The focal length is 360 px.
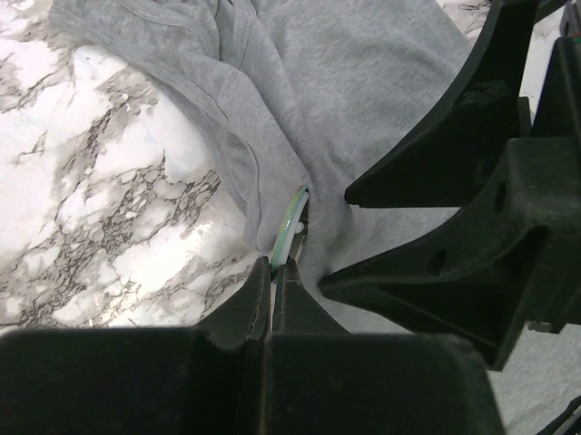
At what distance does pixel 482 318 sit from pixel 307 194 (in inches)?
3.19

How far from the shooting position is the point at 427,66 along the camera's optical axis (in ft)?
1.043

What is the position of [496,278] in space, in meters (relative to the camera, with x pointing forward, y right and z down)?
(0.101, 0.058, 0.016)

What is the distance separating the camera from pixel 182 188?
0.290 m

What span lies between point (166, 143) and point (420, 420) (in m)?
0.293

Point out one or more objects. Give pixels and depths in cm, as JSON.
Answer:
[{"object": "brooch", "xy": [290, 225], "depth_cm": 13.7}, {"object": "clothing", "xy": [363, 82], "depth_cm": 30.6}]

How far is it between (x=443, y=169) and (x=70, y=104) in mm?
278

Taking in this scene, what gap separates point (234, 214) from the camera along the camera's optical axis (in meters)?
0.296

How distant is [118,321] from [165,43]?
0.718 feet

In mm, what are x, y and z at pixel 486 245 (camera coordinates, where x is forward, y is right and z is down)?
(84, 46, 6)

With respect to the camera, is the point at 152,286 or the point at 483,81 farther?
the point at 152,286

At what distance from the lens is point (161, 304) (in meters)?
0.289

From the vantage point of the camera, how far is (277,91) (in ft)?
0.841

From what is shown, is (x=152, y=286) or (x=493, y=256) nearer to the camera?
(x=493, y=256)

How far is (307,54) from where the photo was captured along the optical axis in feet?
0.966

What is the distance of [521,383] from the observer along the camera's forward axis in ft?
1.103

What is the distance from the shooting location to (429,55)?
0.319 meters
